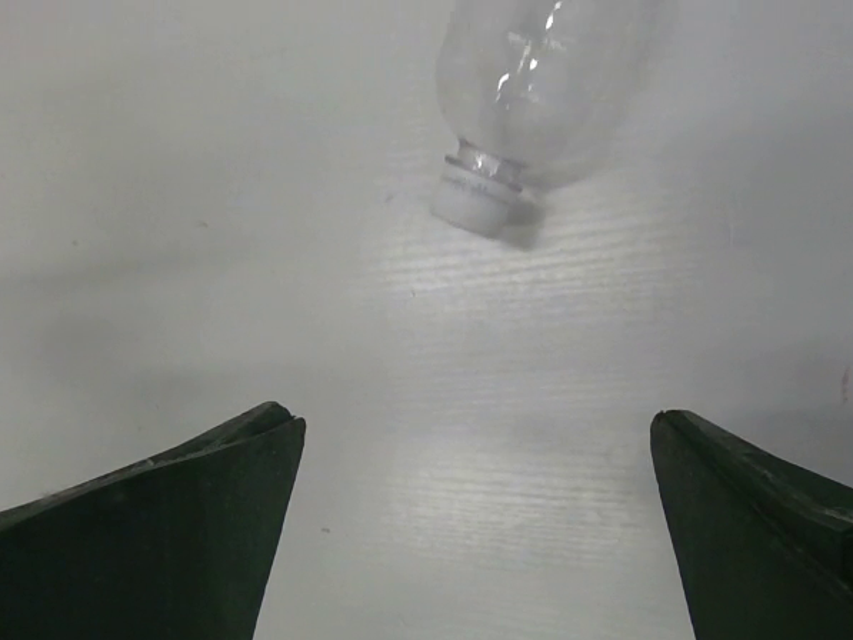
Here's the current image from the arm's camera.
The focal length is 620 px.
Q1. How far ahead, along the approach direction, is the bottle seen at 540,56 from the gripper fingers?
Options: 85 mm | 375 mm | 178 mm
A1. 178 mm

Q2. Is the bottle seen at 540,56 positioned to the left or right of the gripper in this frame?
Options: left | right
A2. right

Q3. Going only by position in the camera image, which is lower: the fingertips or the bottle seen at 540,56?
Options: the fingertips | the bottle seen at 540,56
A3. the fingertips

